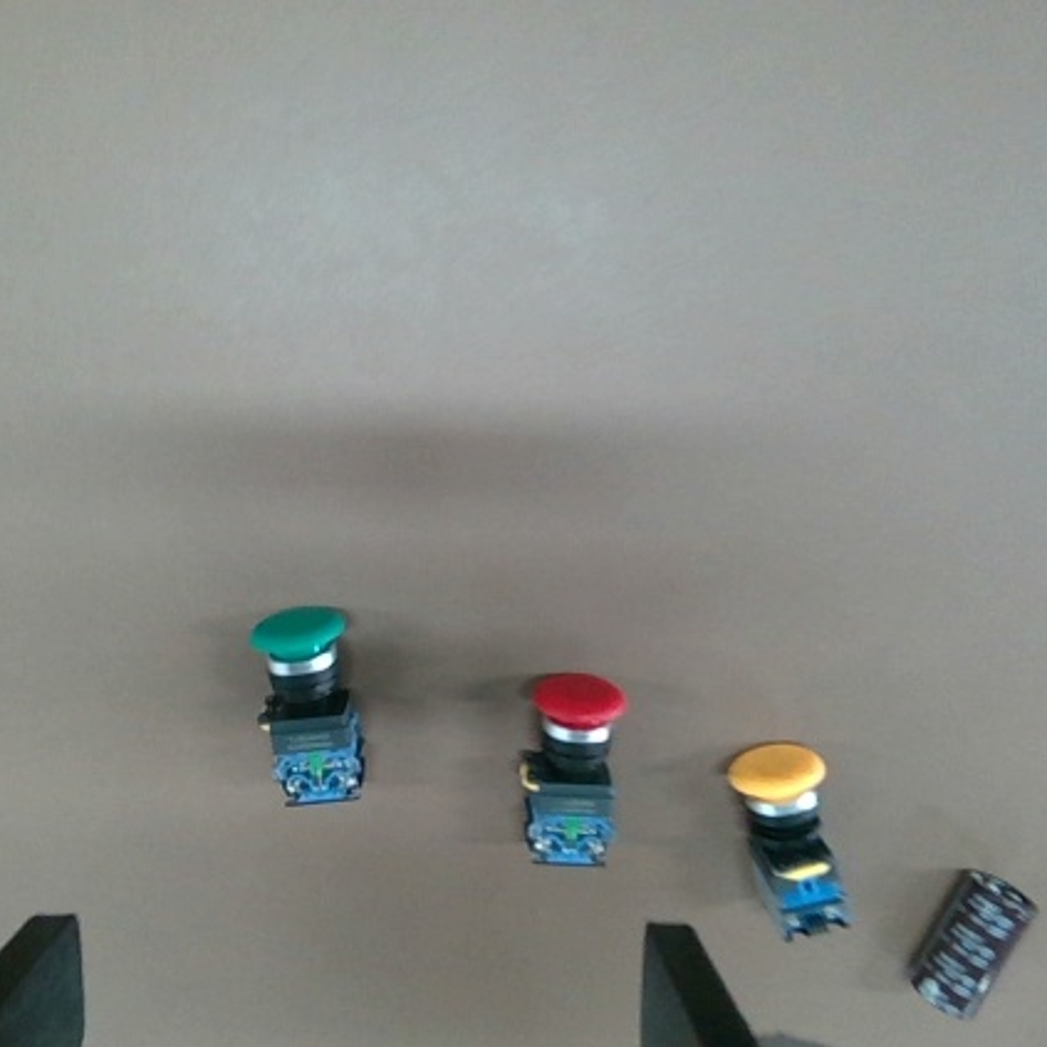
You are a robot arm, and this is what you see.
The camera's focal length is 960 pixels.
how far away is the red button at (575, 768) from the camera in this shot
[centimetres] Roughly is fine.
40
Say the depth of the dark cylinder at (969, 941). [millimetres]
429
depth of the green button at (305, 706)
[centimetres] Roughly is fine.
40
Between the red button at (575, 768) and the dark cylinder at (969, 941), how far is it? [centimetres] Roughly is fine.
20
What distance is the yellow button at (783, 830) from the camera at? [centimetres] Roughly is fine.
41
